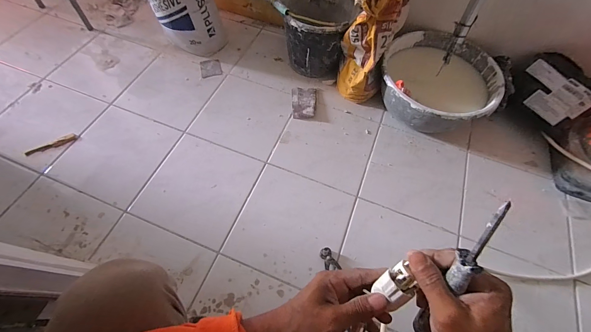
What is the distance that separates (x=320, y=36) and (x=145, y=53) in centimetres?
73.4

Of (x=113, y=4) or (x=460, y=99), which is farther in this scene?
(x=113, y=4)

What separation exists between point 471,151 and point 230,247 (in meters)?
0.850

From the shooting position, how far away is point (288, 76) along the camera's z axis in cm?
104.6

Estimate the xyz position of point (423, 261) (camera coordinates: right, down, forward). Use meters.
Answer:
(0.132, 0.098, 0.275)

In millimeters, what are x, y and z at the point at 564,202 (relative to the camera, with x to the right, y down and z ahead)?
(832, 112, 825)

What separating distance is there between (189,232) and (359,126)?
64.2cm

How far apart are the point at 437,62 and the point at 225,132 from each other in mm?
744

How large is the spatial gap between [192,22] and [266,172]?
0.625 meters

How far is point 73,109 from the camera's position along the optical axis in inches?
38.79

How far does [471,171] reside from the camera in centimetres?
87.7

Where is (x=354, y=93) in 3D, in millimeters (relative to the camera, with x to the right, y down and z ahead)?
(210, -259, 954)

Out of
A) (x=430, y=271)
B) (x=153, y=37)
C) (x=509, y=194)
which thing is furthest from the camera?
(x=153, y=37)

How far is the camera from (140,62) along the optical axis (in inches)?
42.49

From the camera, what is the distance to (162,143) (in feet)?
2.877

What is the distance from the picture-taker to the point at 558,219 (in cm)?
80.1

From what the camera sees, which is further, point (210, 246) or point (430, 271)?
point (210, 246)

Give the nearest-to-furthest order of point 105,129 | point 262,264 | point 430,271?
point 430,271 < point 262,264 < point 105,129

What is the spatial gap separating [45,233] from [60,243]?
62 mm

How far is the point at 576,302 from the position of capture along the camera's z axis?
2.262ft

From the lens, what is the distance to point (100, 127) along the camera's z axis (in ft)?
3.001

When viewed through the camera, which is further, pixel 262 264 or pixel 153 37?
pixel 153 37

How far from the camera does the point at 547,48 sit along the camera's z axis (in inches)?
35.21
